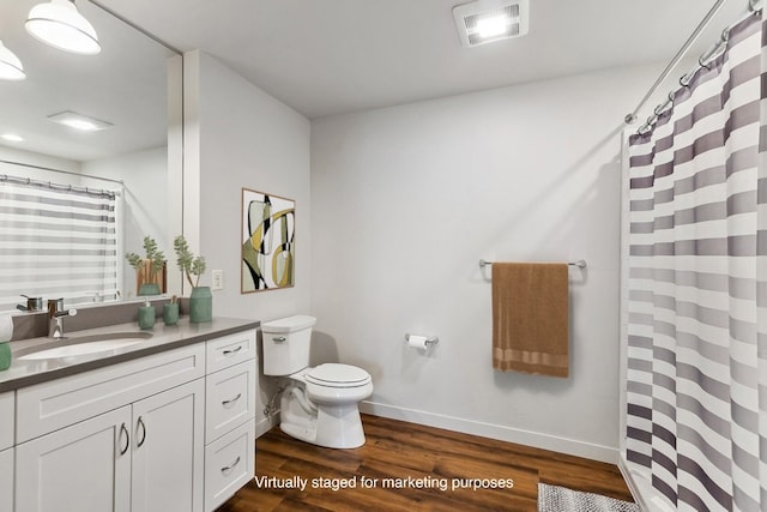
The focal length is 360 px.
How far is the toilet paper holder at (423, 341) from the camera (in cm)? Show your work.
Edge pixels: (404, 336), (438, 340)
Real size ≈ 24.9 cm
Size in the image = √((438 − 404)² + (340 − 336)²) = 34 px
Distance = focal length × real size / size in the image = 360 × 24.9 / 34 = 263.6 cm
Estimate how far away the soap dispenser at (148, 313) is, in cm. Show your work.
Edge pixels: (147, 299), (147, 330)
Real size ≈ 14.7 cm
Size in the image = 330 − 299 = 31 px
Distance = focal length × real size / size in the image = 360 × 14.7 / 31 = 170.7 cm
